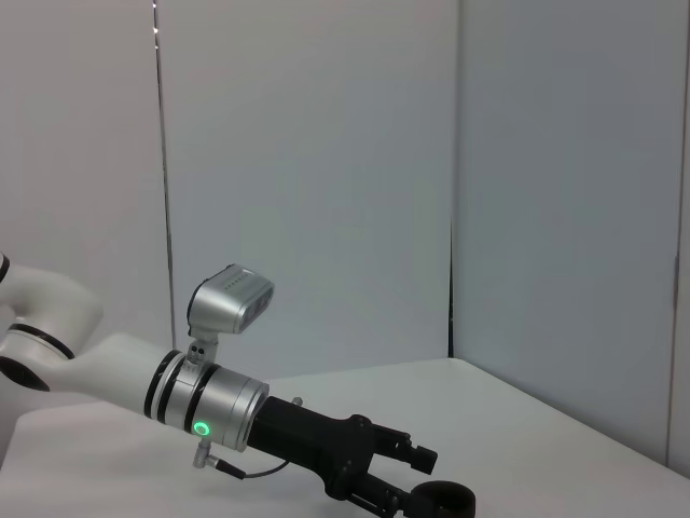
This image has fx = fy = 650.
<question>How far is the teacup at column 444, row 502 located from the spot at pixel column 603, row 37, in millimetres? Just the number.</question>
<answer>480</answer>
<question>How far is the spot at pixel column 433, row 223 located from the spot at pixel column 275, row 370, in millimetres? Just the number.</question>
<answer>307</answer>
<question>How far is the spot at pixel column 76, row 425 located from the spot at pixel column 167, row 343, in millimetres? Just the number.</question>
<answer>146</answer>
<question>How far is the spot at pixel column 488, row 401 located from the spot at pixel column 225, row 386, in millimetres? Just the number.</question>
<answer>411</answer>
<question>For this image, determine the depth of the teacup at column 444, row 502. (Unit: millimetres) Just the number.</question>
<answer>513</answer>
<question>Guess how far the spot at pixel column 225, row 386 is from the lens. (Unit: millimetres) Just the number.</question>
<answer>496</answer>
